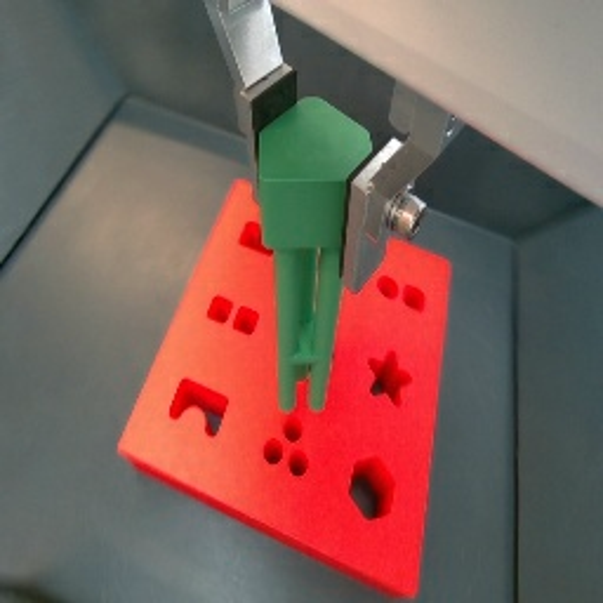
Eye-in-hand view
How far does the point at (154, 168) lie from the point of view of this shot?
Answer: 454 mm
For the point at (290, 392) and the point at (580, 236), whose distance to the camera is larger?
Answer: the point at (580, 236)
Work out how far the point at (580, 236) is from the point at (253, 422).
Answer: 352 mm
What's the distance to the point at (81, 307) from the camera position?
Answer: 371 mm
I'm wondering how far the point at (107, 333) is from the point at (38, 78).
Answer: 242 mm
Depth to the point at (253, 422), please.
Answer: 287 mm
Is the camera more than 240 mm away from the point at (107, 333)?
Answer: yes
